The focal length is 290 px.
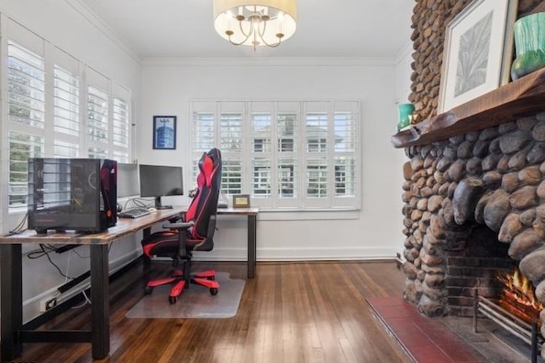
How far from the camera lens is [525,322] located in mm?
1750

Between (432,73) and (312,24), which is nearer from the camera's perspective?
(432,73)

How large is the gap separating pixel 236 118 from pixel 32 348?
2.98 meters

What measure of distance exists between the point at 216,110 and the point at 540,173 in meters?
3.42

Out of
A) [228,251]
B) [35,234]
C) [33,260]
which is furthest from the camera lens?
[228,251]

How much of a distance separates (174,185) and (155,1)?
1.97 m

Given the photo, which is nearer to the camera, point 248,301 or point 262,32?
point 262,32

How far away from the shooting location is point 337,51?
3.68m

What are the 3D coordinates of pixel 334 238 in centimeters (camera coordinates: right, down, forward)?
(84, 78, 390)

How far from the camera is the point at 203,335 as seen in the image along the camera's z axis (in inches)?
82.2

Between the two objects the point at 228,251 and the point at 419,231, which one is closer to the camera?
the point at 419,231

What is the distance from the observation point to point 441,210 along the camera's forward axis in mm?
2000

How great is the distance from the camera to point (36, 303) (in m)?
2.27

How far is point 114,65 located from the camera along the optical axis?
3.35 meters

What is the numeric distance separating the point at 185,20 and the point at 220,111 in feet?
3.86

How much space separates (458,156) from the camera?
1826mm

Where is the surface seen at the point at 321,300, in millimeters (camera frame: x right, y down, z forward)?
(454, 1094, 2653)

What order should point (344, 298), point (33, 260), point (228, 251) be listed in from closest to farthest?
point (33, 260), point (344, 298), point (228, 251)

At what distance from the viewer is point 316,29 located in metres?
3.13

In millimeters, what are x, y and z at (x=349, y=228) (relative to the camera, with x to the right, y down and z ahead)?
(1043, 641, 3898)

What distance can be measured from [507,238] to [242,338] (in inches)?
68.1

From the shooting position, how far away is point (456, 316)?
218 cm

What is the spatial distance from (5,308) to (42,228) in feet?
1.64
